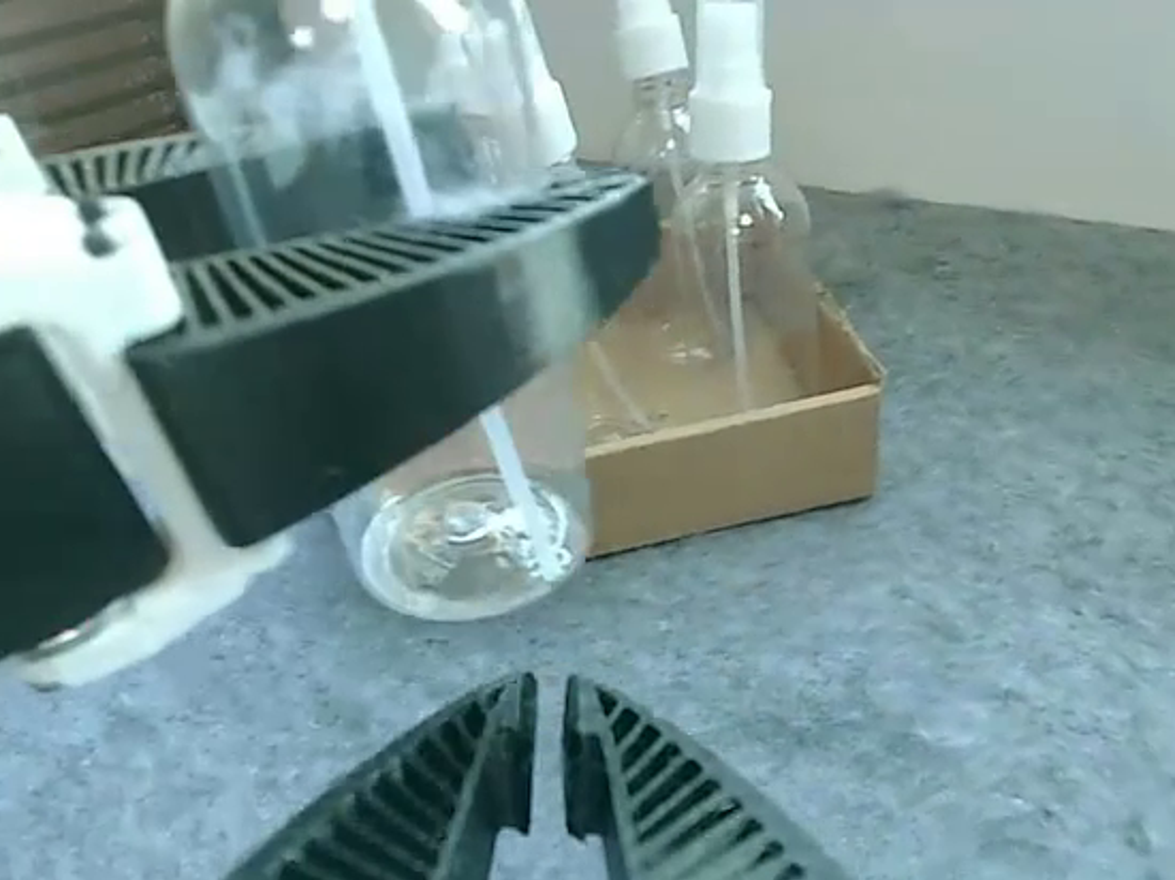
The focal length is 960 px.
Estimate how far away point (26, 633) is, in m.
0.10
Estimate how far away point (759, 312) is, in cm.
29.2
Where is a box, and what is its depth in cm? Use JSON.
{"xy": [802, 453], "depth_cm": 28.7}
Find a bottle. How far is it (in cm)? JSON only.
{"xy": [744, 214], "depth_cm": 27.2}
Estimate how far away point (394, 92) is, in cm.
11.1
